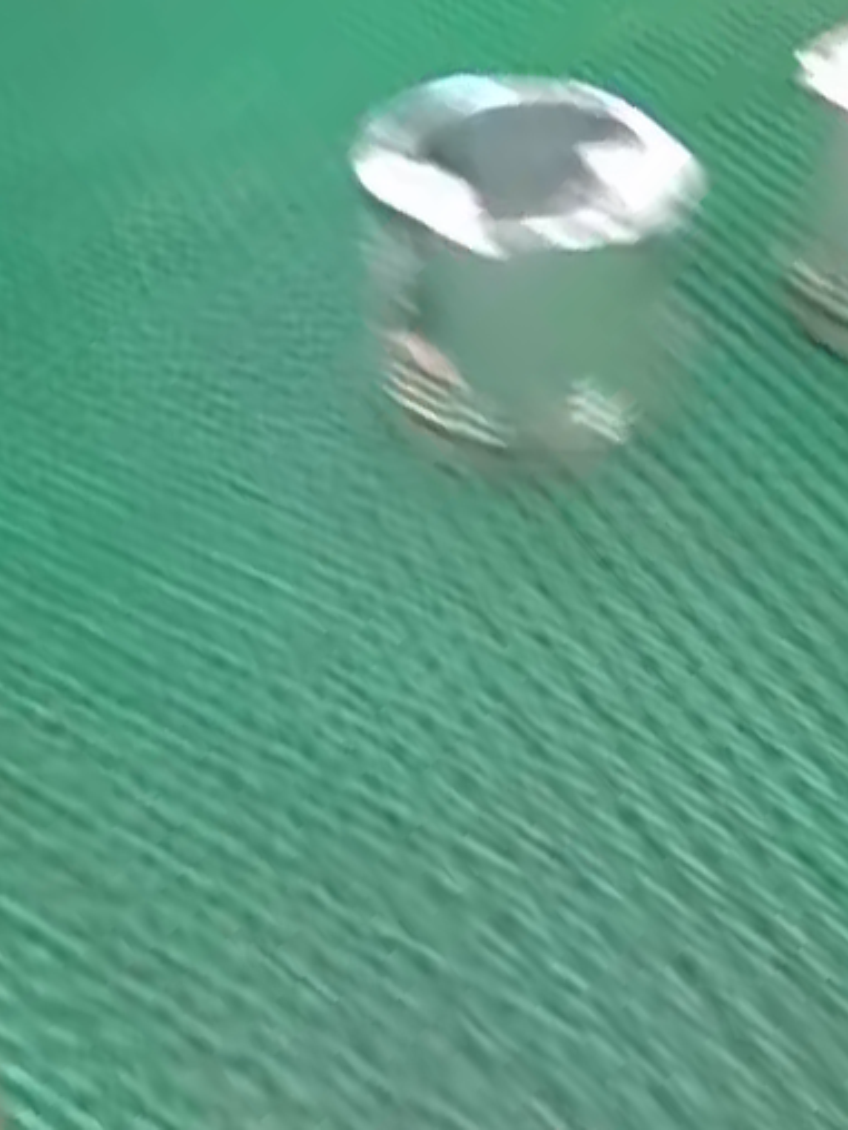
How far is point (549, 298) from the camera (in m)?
0.41
